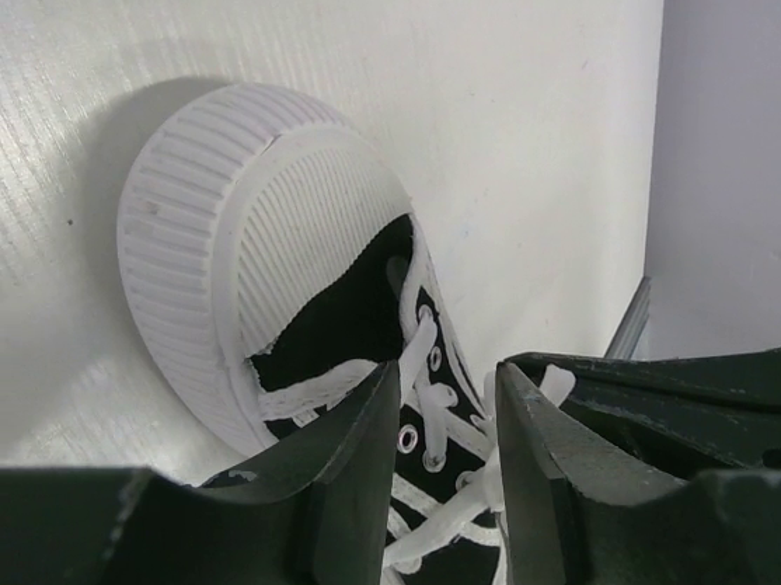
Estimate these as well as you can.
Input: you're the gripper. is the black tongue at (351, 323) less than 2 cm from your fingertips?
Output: no
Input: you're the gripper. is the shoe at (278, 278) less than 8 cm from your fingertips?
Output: yes
